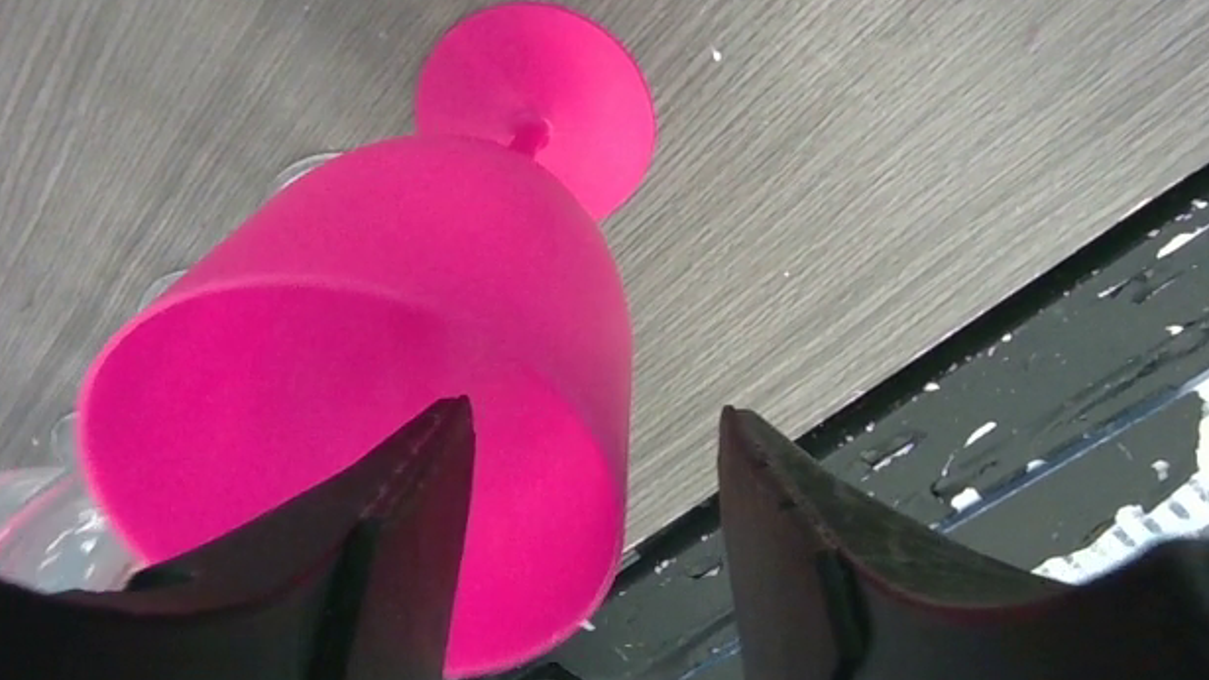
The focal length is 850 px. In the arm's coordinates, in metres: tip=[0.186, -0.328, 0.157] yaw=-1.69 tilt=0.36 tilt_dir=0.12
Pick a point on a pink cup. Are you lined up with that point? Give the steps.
Pink cup: at (413, 287)
Where the gripper would land: (633, 156)
Error right in the image ≈ -0.020 m
Error up in the image ≈ 0.039 m (as if seen from straight overhead; perspective puts the point's pixel below the landing spot)
Image right, in the arm's axes = (cos(yaw), sin(yaw)) = (cos(-1.69), sin(-1.69)) = (-0.119, -0.993)
Image up, in the arm's axes = (-sin(yaw), cos(yaw)) = (0.993, -0.119)
Move = error right × image right + error up × image up = -0.020 × (-0.119, -0.993) + 0.039 × (0.993, -0.119) = (0.041, 0.015) m
Target = tip + move = (0.186, -0.328) + (0.041, 0.015) = (0.227, -0.313) m
Length of the move = √(0.041² + 0.015²) = 0.044 m
Lined up (within 0.02 m)? 0.044 ≥ 0.02, so no
